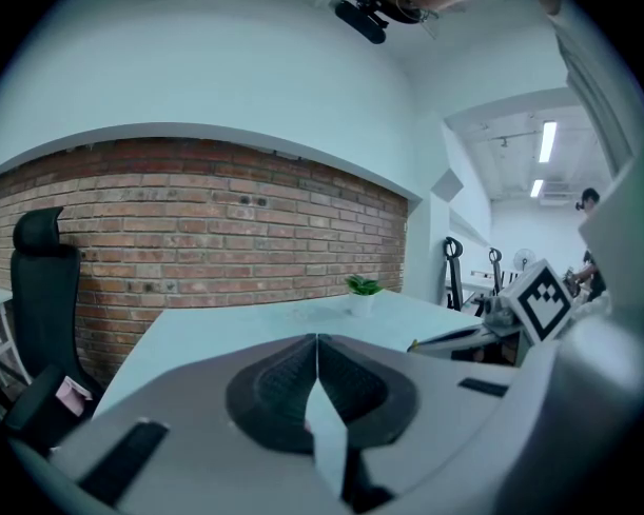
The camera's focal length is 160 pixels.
Between the surface at 245,291 and the surface at 382,254, the one that lies farther from the camera is the surface at 382,254.
The range from the camera to the surface at 236,173 is 54.8 centimeters.
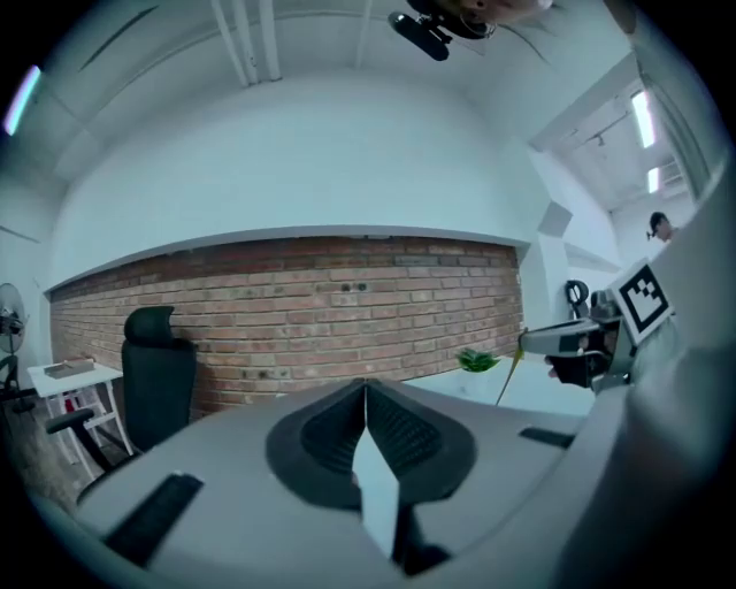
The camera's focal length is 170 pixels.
Between the surface at 496,157 and the surface at 260,364, the one that lies farther from the camera is the surface at 496,157.
The range from the camera to the surface at 391,342 is 74.4 centimeters.
